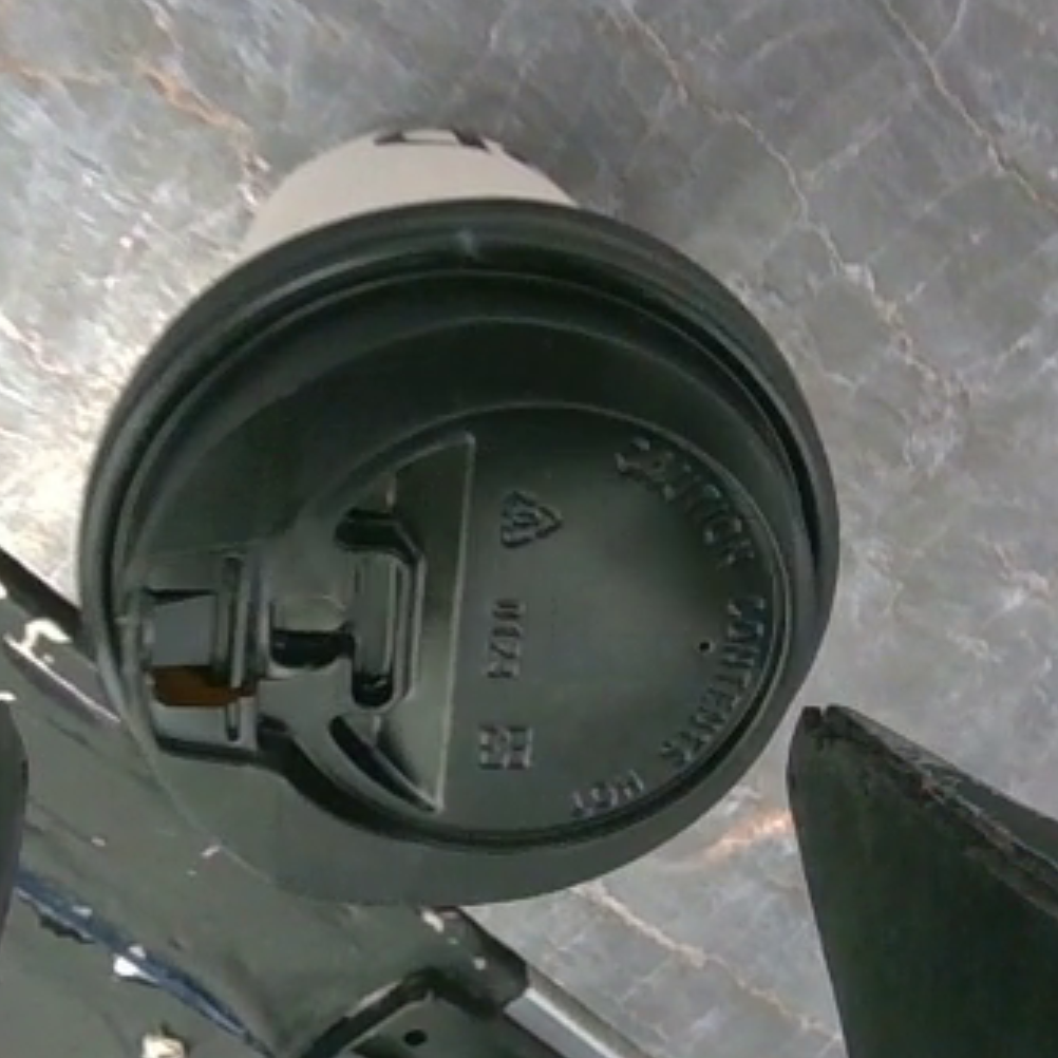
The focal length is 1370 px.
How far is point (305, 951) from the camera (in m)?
0.341
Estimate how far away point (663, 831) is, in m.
0.169
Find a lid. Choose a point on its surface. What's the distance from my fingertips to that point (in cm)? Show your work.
Where the fingertips would meet: pixel (403, 738), depth ~ 15.0 cm
Lid: pixel (457, 533), depth ~ 14.4 cm
Ahead = object depth - fingertip depth = 14.4 - 15.0 = -0.6 cm
Right of the fingertips ~ 0.6 cm
Down from the fingertips ~ -2.2 cm
Total distance = sqrt(ahead**2 + right**2 + down**2) = sqrt((-0.6)**2 + 0.6**2 + (-2.2)**2) = 2.4 cm
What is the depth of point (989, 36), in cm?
23.8
